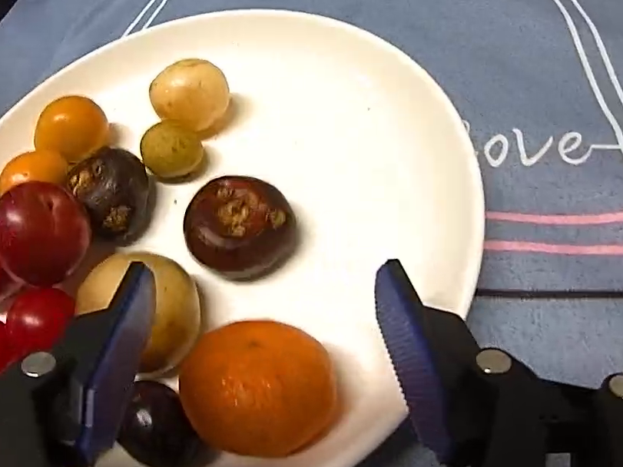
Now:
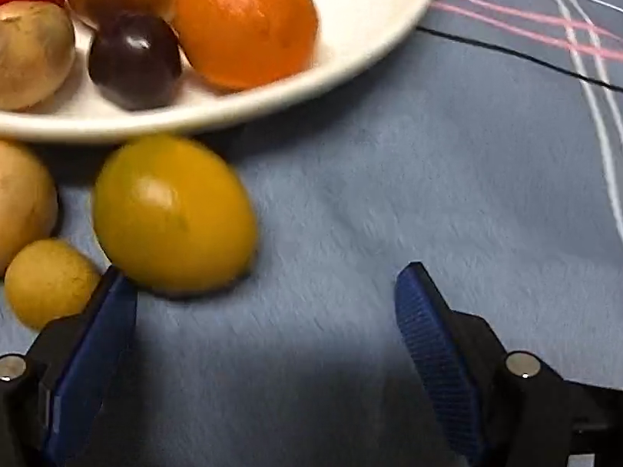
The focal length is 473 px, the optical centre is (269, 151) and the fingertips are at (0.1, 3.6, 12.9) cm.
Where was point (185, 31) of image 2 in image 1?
[192, 412]
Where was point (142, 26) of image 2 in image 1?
[149, 406]
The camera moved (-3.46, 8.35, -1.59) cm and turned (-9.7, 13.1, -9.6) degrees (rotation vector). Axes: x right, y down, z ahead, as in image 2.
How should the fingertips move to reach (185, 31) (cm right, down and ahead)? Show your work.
Same point in image 1: (192, 412)
Lens distortion: too large to triangulate
Depth by eye ≈ 13.6 cm
Right of the camera ≈ -2.5 cm
Down from the camera ≈ -3.6 cm
From the fingertips = (right, down, depth) − fingertips = (-2.5, -3.6, 13.6) − (0.1, 3.6, 12.9) = (-2.6, -7.2, 0.7) cm
Between the fingers? no
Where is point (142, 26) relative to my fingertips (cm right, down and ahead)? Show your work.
Same point in image 1: (149, 406)
Lens distortion: too large to triangulate
Depth by eye ≈ 13.5 cm
Right of the camera ≈ -3.8 cm
Down from the camera ≈ -3.7 cm
From the fingertips = (right, down, depth) − fingertips = (-3.8, -3.7, 13.5) − (0.1, 3.6, 12.9) = (-3.9, -7.3, 0.6) cm
Between the fingers? no
